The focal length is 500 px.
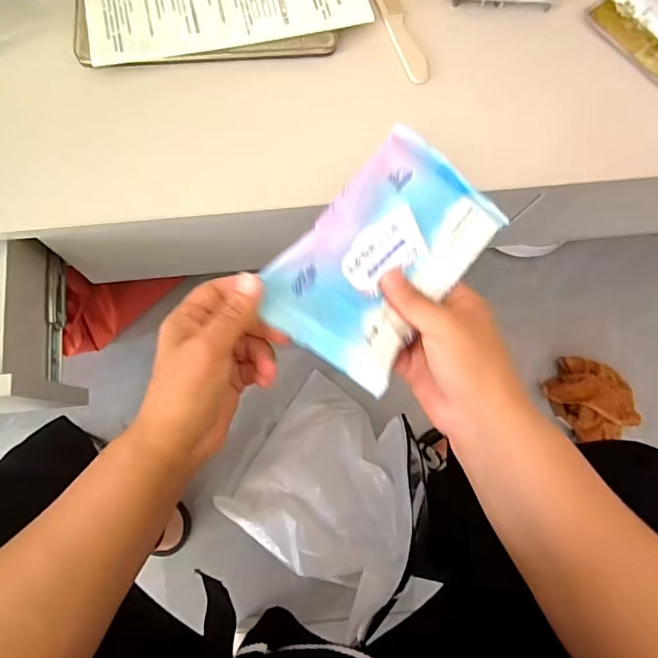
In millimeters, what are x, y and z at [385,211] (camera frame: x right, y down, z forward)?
(37, -81, 342)

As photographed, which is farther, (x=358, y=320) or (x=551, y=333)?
(x=551, y=333)

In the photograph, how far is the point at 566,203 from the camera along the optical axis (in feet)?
2.752

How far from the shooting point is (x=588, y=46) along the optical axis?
1.635 feet

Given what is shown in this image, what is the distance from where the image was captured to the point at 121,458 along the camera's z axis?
0.290m

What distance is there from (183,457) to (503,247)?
70.4 centimetres

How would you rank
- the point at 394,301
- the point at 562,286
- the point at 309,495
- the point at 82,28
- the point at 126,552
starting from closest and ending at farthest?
1. the point at 126,552
2. the point at 394,301
3. the point at 82,28
4. the point at 309,495
5. the point at 562,286

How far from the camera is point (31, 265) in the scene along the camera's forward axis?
1.581 feet

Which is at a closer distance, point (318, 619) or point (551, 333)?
point (318, 619)

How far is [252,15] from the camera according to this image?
0.443 metres

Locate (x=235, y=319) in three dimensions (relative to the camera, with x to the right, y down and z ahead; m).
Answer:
(-0.060, -0.006, 0.310)

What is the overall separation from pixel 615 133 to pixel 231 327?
44.7 cm

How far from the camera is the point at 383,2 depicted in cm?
47.5

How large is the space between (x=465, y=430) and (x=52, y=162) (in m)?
0.498

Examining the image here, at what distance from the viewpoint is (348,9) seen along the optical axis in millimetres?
454

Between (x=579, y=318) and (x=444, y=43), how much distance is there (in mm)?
556

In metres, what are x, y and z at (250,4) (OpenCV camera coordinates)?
(-0.075, -0.308, 0.446)

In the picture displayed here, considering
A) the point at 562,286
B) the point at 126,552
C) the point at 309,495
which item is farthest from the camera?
the point at 562,286

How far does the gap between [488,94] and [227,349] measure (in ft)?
1.346

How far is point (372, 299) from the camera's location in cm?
34.6

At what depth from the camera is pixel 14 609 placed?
0.864 ft

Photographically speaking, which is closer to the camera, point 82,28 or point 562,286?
point 82,28

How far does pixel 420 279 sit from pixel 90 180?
1.361ft
